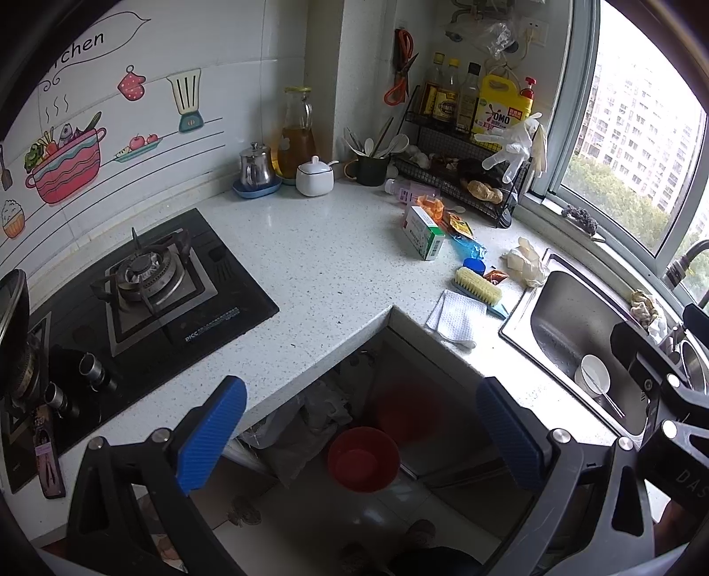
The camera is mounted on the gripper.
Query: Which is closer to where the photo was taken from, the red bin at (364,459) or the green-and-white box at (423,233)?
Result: The green-and-white box.
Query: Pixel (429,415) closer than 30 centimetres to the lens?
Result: Nope.
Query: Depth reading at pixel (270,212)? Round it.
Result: About 55 centimetres.
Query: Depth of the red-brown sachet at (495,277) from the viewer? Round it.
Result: About 45 centimetres.
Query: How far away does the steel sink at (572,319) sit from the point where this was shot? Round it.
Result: About 56 centimetres.
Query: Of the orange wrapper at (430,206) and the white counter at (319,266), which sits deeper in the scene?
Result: The orange wrapper.
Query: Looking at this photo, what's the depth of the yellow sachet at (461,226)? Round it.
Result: About 55 centimetres.
